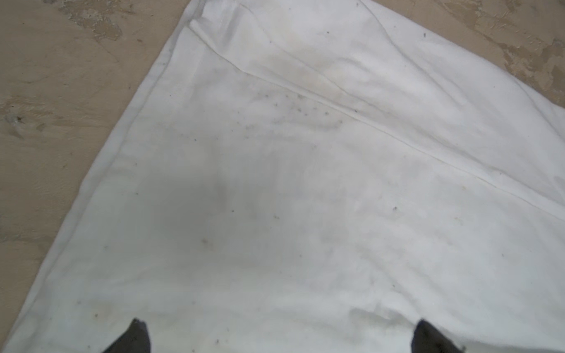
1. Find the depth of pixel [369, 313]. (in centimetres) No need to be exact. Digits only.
20
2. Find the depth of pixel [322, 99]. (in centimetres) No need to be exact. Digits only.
23
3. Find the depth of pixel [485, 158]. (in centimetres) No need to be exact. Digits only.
26
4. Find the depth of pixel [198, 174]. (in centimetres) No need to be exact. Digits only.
19
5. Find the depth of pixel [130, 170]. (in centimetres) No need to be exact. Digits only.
18
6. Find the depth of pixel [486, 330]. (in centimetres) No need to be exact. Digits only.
22
